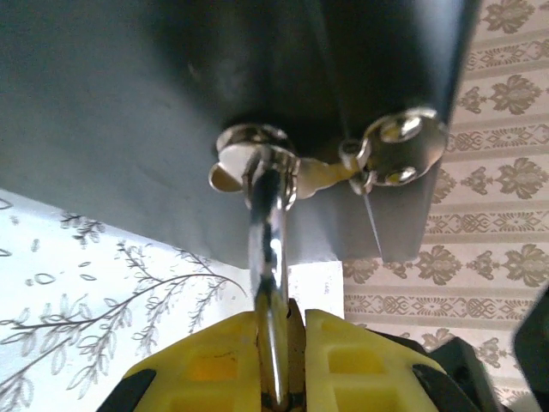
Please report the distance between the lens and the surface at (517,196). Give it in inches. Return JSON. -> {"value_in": 21.3}
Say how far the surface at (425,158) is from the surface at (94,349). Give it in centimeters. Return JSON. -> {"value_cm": 11.1}
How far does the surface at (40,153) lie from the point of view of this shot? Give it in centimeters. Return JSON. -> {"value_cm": 7.3}
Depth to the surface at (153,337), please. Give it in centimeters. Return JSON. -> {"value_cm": 13.1}
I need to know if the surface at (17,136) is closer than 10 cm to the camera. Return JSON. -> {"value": true}
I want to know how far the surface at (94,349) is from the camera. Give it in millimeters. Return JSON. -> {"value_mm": 105}
